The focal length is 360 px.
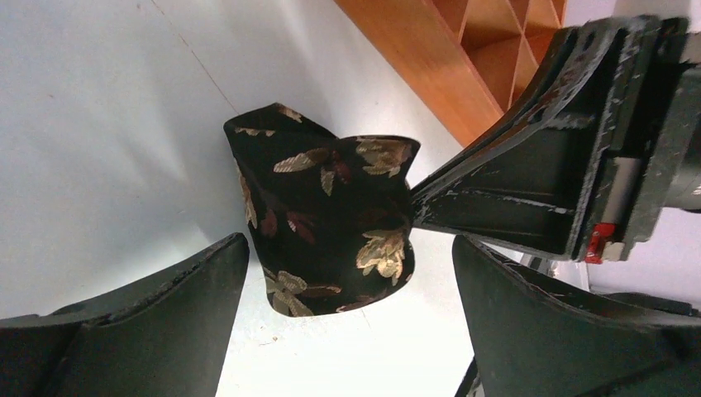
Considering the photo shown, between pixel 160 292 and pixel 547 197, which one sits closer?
pixel 160 292

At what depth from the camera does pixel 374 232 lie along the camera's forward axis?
0.137 metres

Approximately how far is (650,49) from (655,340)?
0.125 metres

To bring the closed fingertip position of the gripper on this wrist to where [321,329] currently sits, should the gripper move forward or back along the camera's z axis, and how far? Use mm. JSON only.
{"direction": "forward", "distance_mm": 56}

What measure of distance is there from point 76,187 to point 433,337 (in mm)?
264

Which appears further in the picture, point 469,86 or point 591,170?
point 469,86

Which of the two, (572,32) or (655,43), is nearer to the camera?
(655,43)

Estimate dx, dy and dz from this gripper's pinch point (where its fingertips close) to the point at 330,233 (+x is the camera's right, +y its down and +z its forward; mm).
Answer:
(-6, -5, -17)

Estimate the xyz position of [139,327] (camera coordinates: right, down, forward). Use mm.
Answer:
(-45, 27, 74)

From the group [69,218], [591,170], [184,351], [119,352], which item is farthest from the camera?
[591,170]

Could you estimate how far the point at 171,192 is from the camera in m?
0.146

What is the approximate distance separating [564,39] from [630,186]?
68mm

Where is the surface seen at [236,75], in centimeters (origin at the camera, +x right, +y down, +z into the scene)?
(-5.5, -5.8, 16.5)

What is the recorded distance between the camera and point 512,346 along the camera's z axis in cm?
9.3

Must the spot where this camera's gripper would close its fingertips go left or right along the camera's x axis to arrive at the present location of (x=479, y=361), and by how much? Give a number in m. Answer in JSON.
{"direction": "right", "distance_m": 0.045}

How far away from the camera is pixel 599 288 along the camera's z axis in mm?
702

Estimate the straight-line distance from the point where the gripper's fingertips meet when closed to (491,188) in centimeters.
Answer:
7.5

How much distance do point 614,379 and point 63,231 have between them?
0.157m

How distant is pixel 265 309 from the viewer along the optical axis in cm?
17.9

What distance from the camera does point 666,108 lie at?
12.7 centimetres

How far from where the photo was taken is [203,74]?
0.154 m

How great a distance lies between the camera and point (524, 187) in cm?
16.6

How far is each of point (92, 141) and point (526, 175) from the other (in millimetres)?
178

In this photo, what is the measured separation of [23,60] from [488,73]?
0.293 m

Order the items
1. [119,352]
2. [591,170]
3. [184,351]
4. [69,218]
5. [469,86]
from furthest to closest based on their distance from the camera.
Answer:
[469,86]
[591,170]
[69,218]
[184,351]
[119,352]

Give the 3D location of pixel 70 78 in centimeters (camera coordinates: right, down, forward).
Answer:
(-9.8, -4.2, 12.2)

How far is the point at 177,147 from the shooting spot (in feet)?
0.482
